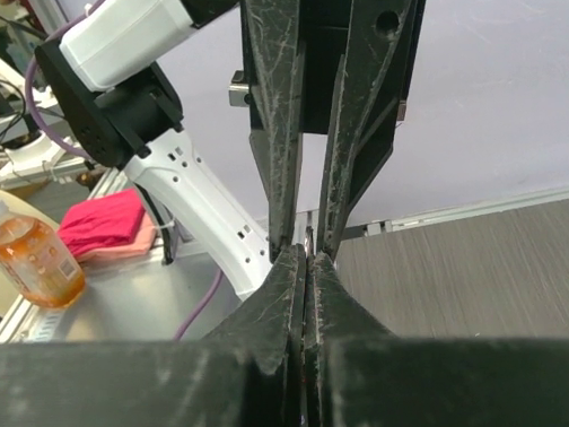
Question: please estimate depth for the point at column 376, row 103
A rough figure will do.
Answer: The point at column 376, row 103 sits about 7 in away.

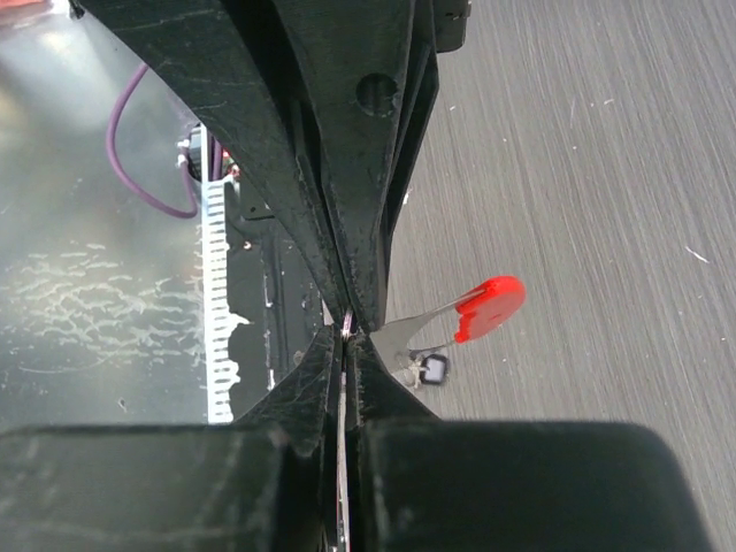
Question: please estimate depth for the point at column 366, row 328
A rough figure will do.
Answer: The point at column 366, row 328 sits about 6 in away.

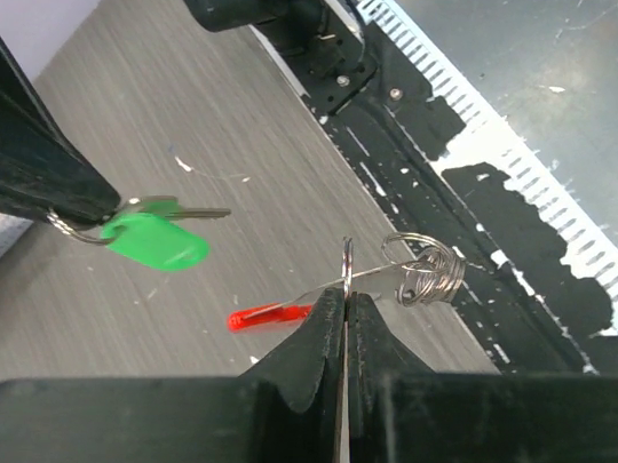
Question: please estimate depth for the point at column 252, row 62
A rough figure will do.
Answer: The point at column 252, row 62 sits about 21 in away.

